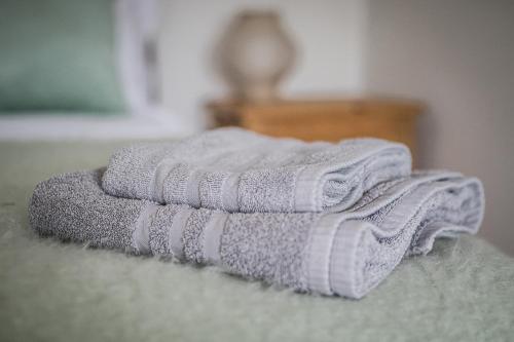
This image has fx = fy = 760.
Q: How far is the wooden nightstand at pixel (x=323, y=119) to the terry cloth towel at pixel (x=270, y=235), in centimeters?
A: 86.2 centimeters.
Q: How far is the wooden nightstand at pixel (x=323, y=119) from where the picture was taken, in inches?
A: 61.3 inches.
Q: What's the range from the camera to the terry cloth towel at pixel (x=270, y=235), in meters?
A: 0.721 meters.
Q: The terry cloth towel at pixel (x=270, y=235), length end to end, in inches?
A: 17.3 inches.
